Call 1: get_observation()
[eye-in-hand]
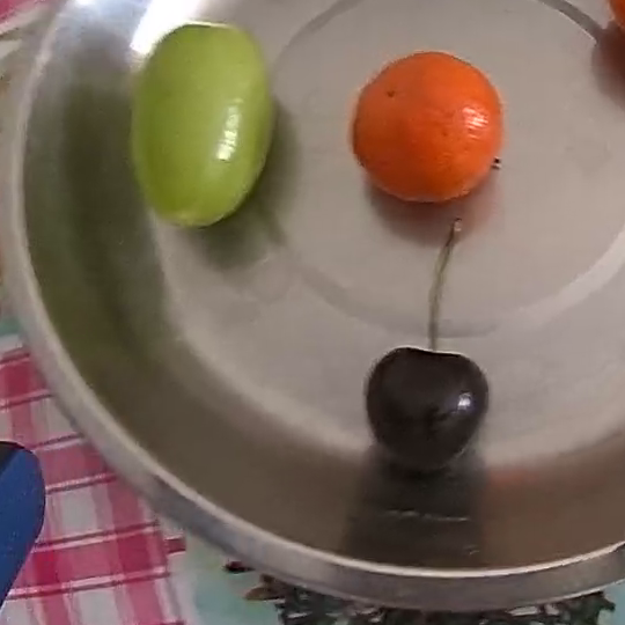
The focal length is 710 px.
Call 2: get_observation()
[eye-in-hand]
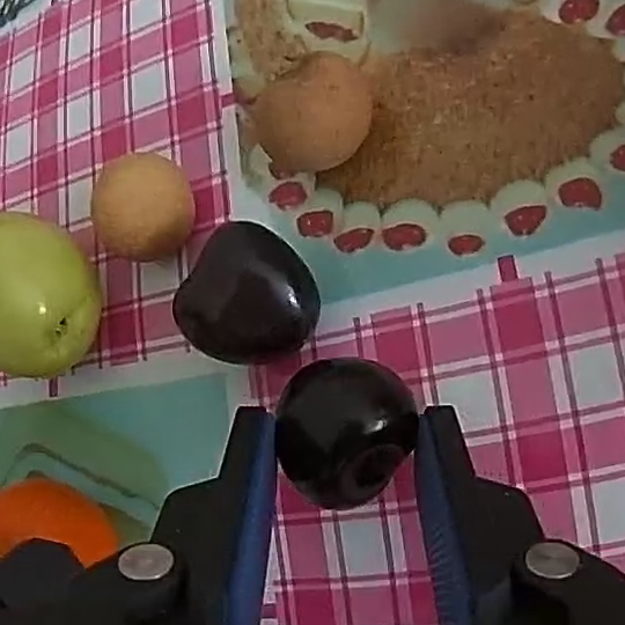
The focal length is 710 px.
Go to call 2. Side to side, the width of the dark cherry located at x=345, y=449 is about 0.025 m.
